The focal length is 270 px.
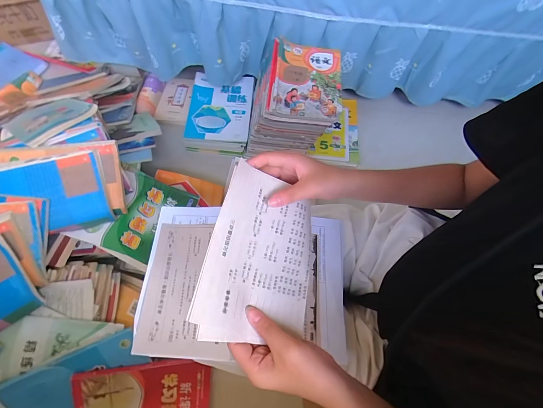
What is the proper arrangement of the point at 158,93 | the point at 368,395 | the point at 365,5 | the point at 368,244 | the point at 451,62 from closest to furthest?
the point at 368,395
the point at 368,244
the point at 365,5
the point at 451,62
the point at 158,93

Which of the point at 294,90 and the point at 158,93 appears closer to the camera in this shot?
the point at 294,90

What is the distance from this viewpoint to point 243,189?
30.8 cm

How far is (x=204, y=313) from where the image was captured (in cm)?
24.6

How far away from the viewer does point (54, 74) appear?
107.1cm

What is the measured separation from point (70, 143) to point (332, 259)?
671 millimetres

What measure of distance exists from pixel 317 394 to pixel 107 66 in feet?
4.263

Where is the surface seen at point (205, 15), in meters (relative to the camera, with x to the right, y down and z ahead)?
(-0.189, -0.540, 0.771)

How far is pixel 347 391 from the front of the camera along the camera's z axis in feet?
0.842

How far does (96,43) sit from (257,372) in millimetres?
1126

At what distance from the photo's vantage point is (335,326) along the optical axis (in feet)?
1.288

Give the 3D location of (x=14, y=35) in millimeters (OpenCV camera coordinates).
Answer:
(-1051, -687, 1097)

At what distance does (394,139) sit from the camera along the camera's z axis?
1150 mm

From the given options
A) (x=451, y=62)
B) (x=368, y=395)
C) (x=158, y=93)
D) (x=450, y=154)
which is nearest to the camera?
(x=368, y=395)

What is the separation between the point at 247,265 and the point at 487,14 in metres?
0.978

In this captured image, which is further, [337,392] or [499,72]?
[499,72]

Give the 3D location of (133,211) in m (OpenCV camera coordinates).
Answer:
(-0.361, 0.020, 0.698)

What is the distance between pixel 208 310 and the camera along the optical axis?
0.249 meters

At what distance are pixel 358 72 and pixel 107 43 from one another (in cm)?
86.7

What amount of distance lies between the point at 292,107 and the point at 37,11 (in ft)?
3.775

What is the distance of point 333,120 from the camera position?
720 mm

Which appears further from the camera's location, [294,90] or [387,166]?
[387,166]

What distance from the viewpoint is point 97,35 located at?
0.891 meters
